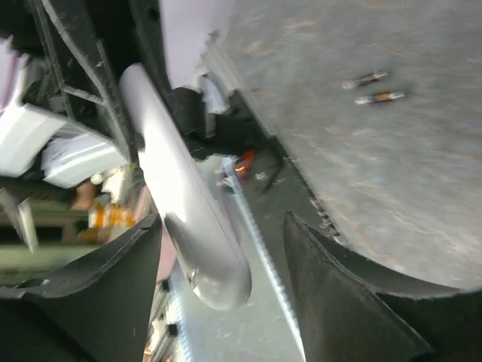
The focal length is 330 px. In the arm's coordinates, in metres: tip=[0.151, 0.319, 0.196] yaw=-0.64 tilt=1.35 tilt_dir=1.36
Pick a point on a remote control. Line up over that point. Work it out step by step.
Remote control: pixel (182, 189)
Going straight down, the gripper lands at: (452, 229)
Error right in the image ≈ 0.004 m
Error up in the image ≈ 0.012 m
Image right, in the arm's axes = (cos(yaw), sin(yaw)) = (cos(-0.64), sin(-0.64)) = (0.802, -0.597)
Image up, in the arm's axes = (-sin(yaw), cos(yaw)) = (0.597, 0.802)
Move = error right · image right + error up · image up = 0.004 · (0.802, -0.597) + 0.012 · (0.597, 0.802) = (0.010, 0.007) m
Goal = tip + move = (0.151, 0.319) + (0.010, 0.007) = (0.161, 0.326) m
Length of the move = √(0.010² + 0.007²) = 0.012 m
Lined up already (within 0.02 m)? 0.012 < 0.02, so yes
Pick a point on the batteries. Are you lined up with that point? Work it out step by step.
Batteries: pixel (381, 98)
Going straight down, the gripper lands at: (452, 229)
Error right in the image ≈ -0.038 m
Error up in the image ≈ 0.118 m
Image right, in the arm's axes = (cos(yaw), sin(yaw)) = (cos(-0.64), sin(-0.64)) = (0.802, -0.597)
Image up, in the arm's axes = (-sin(yaw), cos(yaw)) = (0.597, 0.802)
Move = error right · image right + error up · image up = -0.038 · (0.802, -0.597) + 0.118 · (0.597, 0.802) = (0.040, 0.117) m
Goal = tip + move = (0.151, 0.319) + (0.040, 0.117) = (0.191, 0.436) m
Length of the move = √(0.040² + 0.117²) = 0.124 m
Lined up (within 0.02 m)? 0.124 ≥ 0.02, so no
